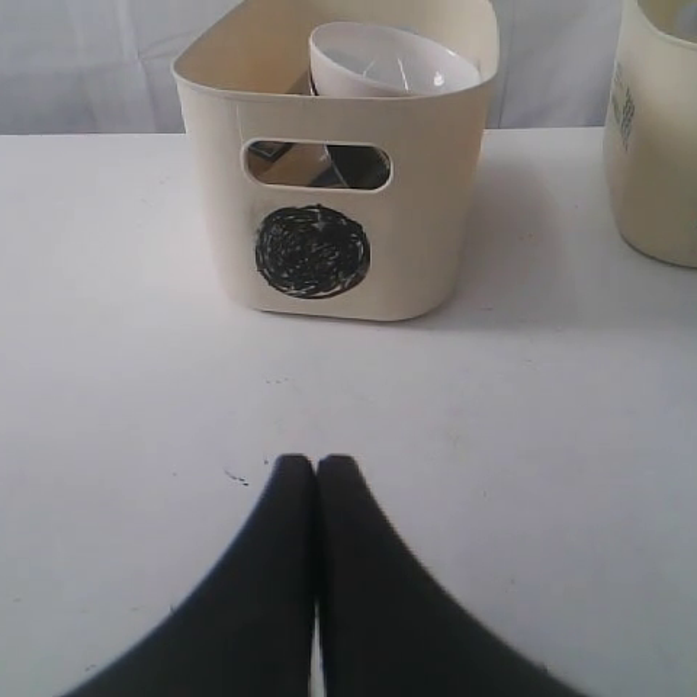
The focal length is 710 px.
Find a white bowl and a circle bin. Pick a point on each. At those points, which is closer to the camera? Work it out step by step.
White bowl: pixel (360, 58), depth ≈ 48.0 cm
Circle bin: pixel (305, 250), depth ≈ 40.5 cm
Compare the depths: 40.5 < 48.0
Closer: circle bin
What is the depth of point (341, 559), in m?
0.084
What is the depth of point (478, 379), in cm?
39.4
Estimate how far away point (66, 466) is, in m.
0.346
